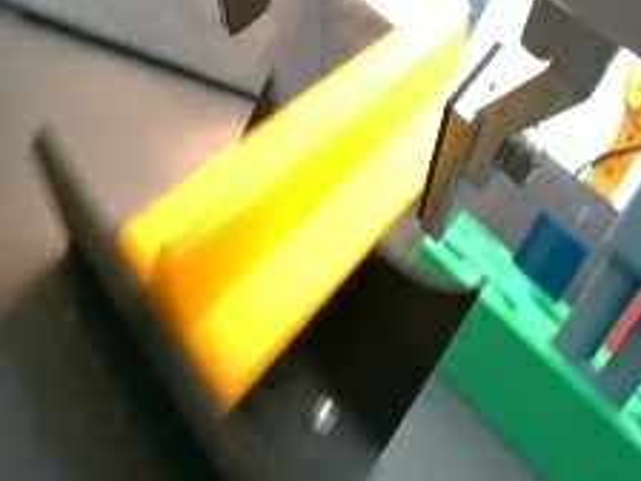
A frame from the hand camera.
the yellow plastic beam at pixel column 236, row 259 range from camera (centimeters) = 12.5
